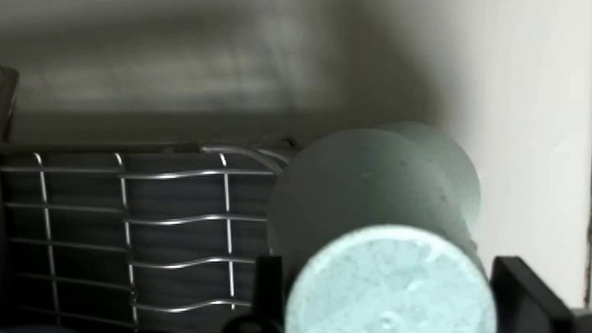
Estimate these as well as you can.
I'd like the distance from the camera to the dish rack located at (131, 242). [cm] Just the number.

45.1

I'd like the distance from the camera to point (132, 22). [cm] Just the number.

48.6

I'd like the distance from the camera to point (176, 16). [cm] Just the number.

46.8

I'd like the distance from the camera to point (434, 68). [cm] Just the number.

39.0

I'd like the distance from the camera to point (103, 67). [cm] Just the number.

50.3

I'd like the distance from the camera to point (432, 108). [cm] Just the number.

39.2

